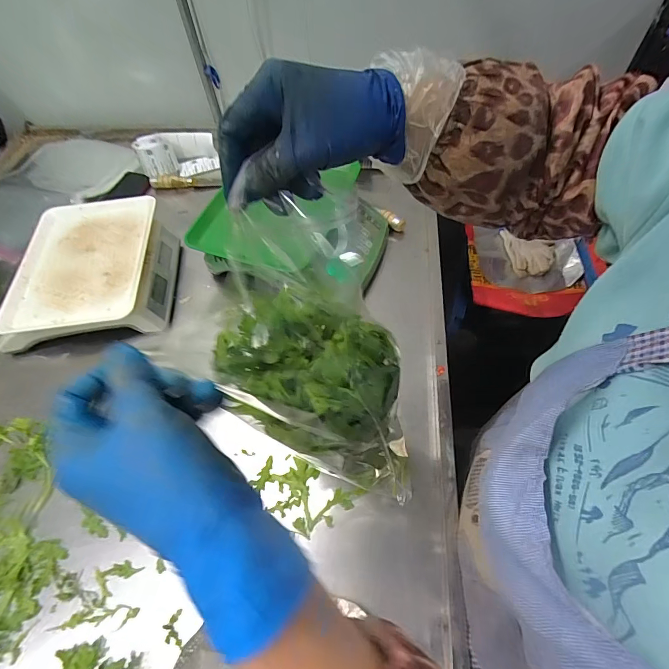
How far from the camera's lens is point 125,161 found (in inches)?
37.84

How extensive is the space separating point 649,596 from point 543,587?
0.154 feet

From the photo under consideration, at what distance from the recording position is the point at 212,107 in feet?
3.031

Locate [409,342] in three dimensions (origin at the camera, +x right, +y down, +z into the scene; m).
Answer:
(0.122, 0.013, 0.606)

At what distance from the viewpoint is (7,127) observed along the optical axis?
0.983 metres

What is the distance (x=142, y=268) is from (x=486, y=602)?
25.47 inches

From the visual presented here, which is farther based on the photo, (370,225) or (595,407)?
(370,225)

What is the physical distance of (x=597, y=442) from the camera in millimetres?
220

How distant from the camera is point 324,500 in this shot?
486 mm

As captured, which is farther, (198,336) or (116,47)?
(116,47)

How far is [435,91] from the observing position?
0.733ft

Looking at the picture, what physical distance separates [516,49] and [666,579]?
30.20 inches

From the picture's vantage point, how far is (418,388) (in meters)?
0.573

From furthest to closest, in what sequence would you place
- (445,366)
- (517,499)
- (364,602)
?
1. (445,366)
2. (364,602)
3. (517,499)

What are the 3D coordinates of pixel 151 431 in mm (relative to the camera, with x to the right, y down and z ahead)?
(-77, 41, 158)

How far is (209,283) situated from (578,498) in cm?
64.3

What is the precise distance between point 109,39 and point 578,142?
40.86 inches

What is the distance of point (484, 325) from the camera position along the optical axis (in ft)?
3.259

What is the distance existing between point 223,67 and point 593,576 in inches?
39.39

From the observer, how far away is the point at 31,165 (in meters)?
0.981

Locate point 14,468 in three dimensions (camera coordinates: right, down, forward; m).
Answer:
(-0.442, 0.186, 0.519)

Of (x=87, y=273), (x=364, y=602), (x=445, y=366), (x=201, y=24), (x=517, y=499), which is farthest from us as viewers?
(x=201, y=24)
